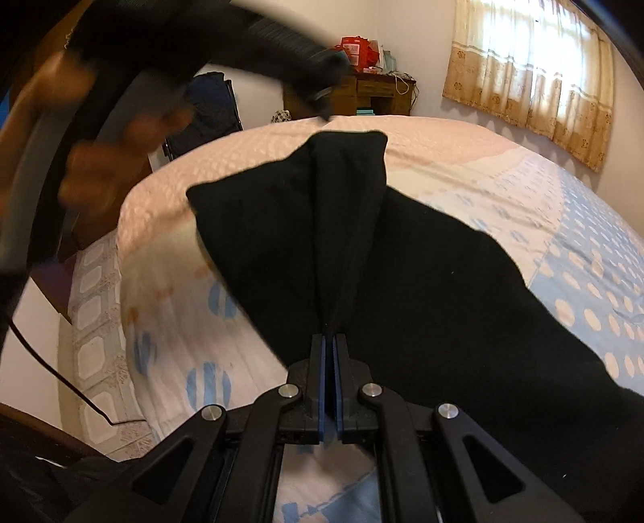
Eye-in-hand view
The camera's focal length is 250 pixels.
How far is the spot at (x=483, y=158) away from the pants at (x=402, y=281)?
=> 51.3cm.
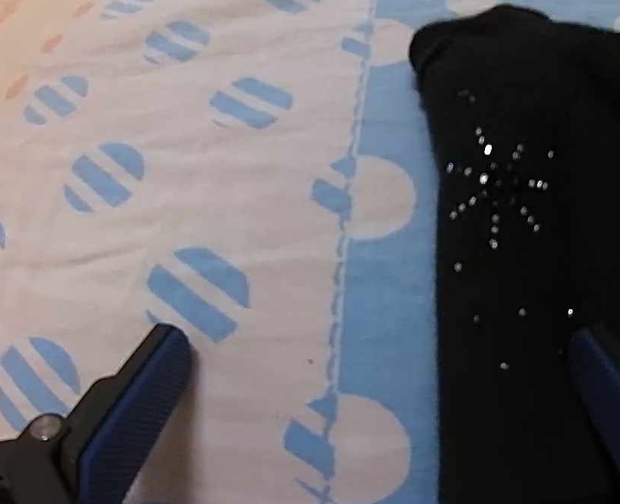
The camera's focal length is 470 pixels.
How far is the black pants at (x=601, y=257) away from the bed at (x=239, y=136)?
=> 12.0cm.
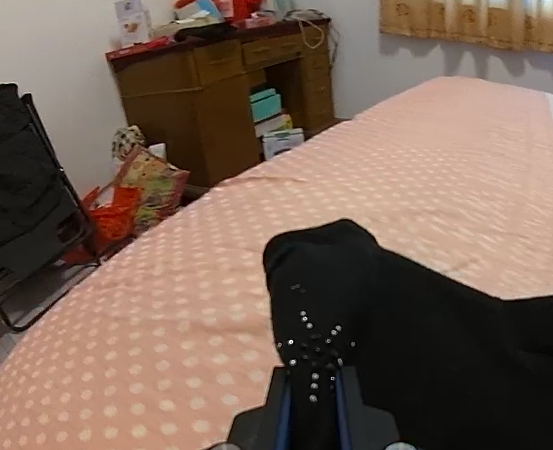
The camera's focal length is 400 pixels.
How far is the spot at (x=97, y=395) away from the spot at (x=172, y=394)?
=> 5.4cm.
